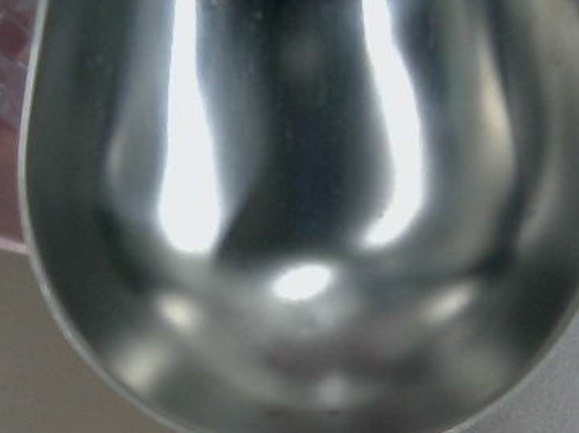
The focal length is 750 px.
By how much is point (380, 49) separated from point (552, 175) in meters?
0.034

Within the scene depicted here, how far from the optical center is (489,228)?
0.110 meters

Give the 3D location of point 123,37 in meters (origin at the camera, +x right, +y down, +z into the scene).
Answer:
(-0.023, -0.025, 0.106)

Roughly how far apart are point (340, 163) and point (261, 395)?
35 millimetres

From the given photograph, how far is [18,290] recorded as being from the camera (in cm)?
27.4

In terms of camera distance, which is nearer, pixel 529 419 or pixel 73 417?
pixel 73 417

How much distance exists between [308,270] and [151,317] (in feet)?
0.082

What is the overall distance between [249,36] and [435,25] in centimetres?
2.6

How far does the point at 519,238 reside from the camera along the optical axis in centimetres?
11.3

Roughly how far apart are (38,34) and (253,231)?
4.7 centimetres

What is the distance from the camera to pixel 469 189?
0.108 m

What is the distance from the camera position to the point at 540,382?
382 mm

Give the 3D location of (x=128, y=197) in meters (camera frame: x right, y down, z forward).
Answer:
(-0.023, -0.003, 0.108)

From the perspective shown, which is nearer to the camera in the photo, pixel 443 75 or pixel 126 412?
pixel 443 75

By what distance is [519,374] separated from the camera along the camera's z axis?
0.127 meters

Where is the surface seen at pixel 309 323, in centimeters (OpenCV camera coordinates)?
(0.3, 1.5, 10.5)

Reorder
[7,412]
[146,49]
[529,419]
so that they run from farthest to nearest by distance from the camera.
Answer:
[529,419], [7,412], [146,49]

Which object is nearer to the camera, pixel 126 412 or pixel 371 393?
pixel 371 393

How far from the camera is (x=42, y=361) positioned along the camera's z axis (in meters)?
0.293

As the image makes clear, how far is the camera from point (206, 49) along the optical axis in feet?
0.338

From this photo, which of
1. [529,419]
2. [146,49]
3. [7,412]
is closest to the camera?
[146,49]

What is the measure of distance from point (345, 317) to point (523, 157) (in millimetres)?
35

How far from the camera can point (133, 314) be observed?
0.362ft
